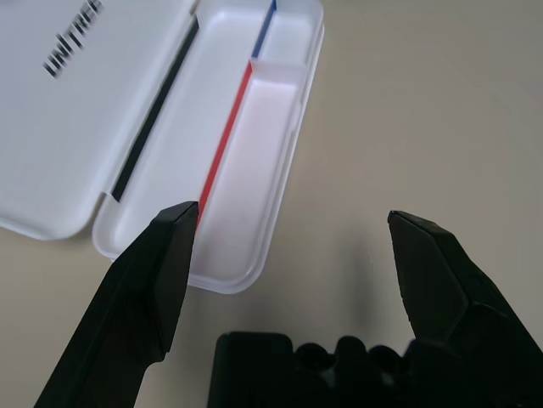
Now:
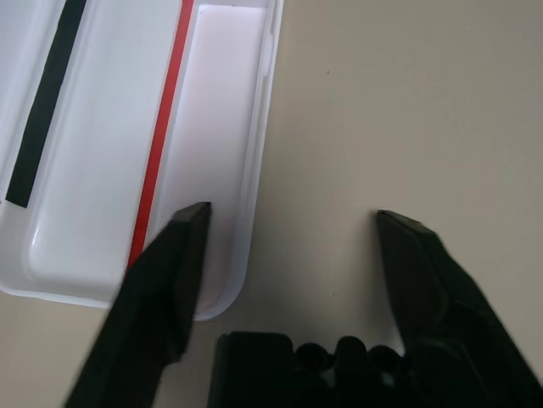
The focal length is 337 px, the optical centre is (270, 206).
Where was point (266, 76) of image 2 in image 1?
[294, 131]
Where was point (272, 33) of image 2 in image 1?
[301, 103]
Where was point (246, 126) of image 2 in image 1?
[276, 163]
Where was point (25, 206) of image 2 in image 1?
[118, 201]
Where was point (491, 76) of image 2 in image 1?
[459, 143]
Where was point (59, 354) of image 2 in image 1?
hidden
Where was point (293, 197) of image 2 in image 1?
[305, 215]
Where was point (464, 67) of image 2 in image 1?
[438, 135]
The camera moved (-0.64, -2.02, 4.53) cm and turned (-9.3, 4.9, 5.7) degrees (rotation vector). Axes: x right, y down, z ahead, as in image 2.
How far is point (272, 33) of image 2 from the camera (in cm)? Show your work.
In image 1: (301, 103)
Lens distortion: small
With the camera's turn undone = (301, 103) rotated by (9.3, -4.9, -5.7) degrees = (259, 39)
Disparity in x = 259 − 272 = -13 px
Pixels from centre = 259 − 270 = -11 px
Depth = (focal length × move right − pixels from centre × move ahead) / disparity = (337 × (-0.64) − (-11) × 4.53) / (-13) = (-215.68 − (-49.83)) / (-13) = -165.85 / (-13) = 12.8 cm
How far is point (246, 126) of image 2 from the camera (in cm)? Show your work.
In image 1: (276, 163)
Lens distortion: small
With the camera's turn undone = (276, 163) rotated by (9.3, -4.9, -5.7) degrees = (240, 107)
Disparity in y = 107 − 126 = -19 px
Pixels from centre = 107 − 206 = -99 px
Depth = (focal length × move down − pixels from centre × move ahead) / disparity = (337 × (-2.02) − (-99) × 4.53) / (-19) = (-680.74 − (-448.47)) / (-19) = -232.27 / (-19) = 12.2 cm
